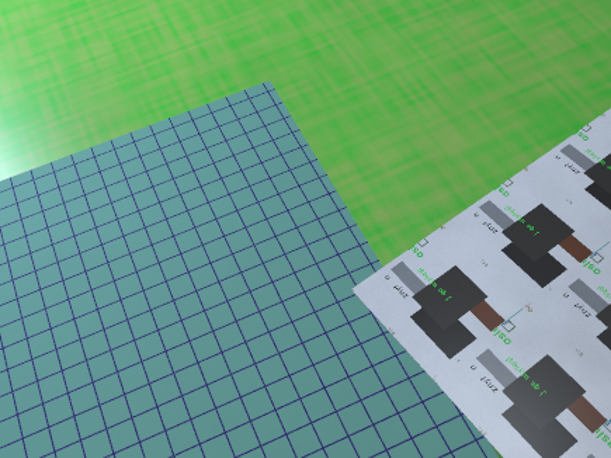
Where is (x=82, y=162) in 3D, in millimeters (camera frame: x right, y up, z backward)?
(-112, 34, -345)

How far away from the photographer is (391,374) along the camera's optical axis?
27.5cm

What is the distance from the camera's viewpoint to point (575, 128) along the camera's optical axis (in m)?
0.341

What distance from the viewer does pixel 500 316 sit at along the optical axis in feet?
0.939

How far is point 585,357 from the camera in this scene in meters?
0.275

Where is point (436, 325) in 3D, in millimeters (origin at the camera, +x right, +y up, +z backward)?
(53, -39, -286)

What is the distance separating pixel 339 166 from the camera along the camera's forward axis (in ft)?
1.105

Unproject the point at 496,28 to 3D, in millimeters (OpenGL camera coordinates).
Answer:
(104, 109, -383)

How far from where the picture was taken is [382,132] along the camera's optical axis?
0.347 meters

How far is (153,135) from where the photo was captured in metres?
0.352

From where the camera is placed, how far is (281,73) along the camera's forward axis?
0.374 m

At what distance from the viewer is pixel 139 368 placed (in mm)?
282
